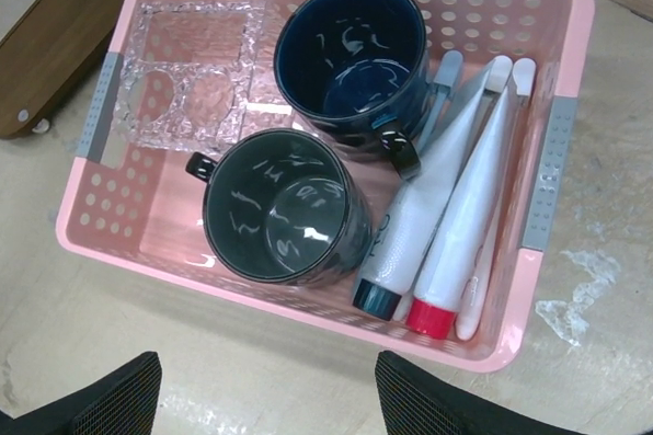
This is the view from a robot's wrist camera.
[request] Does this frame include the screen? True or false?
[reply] False.
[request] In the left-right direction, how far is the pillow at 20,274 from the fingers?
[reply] Not in view.
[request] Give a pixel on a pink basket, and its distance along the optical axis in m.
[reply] 241,290, 0.297 meters
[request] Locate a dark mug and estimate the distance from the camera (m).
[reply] 279,205, 0.349 meters
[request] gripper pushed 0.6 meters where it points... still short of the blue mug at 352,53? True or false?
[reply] False.
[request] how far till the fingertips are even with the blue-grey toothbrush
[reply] 0.225 meters.
